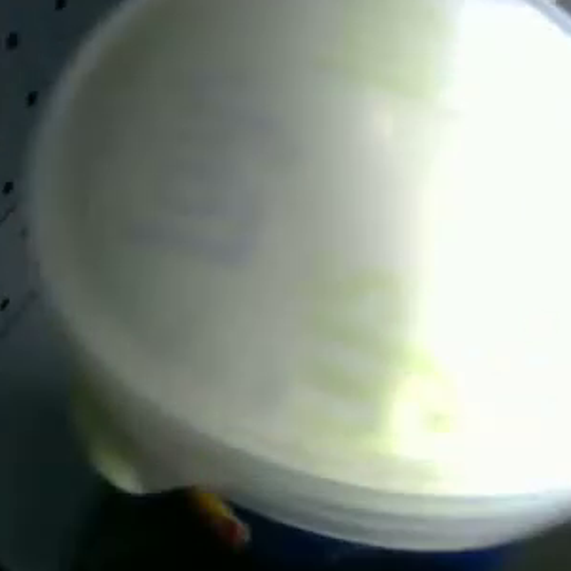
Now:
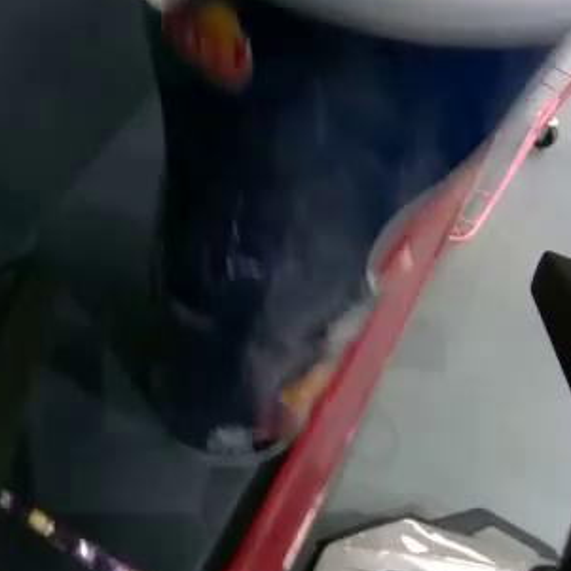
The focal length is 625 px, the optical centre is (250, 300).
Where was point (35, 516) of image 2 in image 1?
out of view
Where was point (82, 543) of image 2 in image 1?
out of view
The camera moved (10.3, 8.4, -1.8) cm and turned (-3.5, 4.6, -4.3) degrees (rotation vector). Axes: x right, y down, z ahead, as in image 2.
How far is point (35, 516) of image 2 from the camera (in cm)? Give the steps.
Match in image 1: out of view, so can't triangulate
Estimated depth ≈ 21.9 cm
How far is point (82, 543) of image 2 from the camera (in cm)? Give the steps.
Match in image 1: out of view, so can't triangulate
Estimated depth ≈ 21.7 cm
